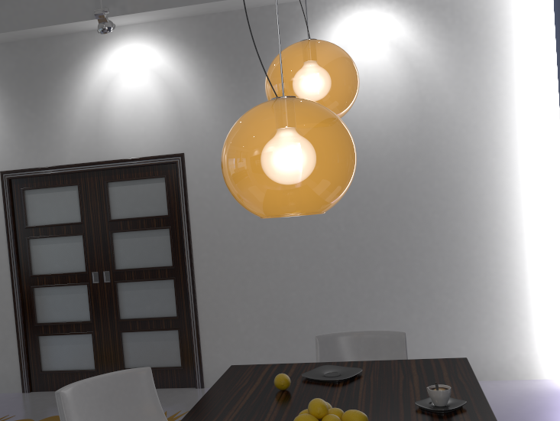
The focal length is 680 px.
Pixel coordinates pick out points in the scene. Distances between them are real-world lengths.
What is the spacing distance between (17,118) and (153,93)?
1309 mm

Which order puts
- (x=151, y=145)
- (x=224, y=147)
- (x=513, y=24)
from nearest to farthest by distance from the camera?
(x=224, y=147) < (x=513, y=24) < (x=151, y=145)

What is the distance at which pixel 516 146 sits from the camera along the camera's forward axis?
5.43 metres

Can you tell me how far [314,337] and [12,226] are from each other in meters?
2.93

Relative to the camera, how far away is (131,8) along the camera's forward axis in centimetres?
558

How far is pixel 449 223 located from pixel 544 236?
72 centimetres

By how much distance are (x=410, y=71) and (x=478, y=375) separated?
251cm

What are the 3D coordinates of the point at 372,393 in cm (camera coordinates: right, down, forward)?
(37, 72, 267)

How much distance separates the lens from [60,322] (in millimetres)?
6084

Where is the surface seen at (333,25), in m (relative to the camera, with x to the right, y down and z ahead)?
(0.43, -1.50, 5.63)

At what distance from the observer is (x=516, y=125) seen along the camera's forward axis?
5.42 metres

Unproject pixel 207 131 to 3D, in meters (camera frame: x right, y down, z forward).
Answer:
(-0.62, -0.68, 5.81)

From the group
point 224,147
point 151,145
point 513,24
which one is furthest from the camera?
point 151,145

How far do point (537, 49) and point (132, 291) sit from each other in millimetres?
3889

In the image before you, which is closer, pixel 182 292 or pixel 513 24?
pixel 513 24

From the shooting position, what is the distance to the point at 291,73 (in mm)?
2459

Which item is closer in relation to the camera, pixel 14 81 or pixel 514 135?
pixel 514 135

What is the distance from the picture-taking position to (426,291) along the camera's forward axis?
5.56 meters

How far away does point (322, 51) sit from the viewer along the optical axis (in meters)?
2.47

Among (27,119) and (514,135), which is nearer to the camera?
(514,135)

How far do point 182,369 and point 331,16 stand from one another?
3.26m

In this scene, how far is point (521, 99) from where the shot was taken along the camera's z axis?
5.41m

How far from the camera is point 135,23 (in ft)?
19.2
